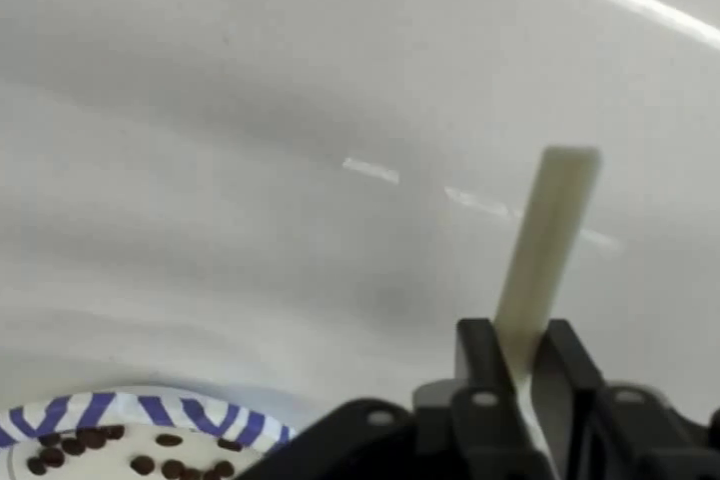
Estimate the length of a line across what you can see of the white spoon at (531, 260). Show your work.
Physical span ≈ 1.1 cm
Edge pixels: (513, 254), (563, 270)
Span in the image = √((563 - 513)² + (270 - 254)²) = 52 px
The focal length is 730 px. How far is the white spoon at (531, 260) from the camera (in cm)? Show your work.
Distance from the camera = focal length × physical span / span in the image = 730 × 1.1 / 52 = 15.4 cm
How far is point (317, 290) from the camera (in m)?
0.24
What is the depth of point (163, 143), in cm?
20.1
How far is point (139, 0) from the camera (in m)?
0.18
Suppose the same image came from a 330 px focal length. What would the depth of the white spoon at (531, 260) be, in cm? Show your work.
Distance from the camera = focal length × physical span / span in the image = 330 × 1.1 / 52 = 7.0 cm
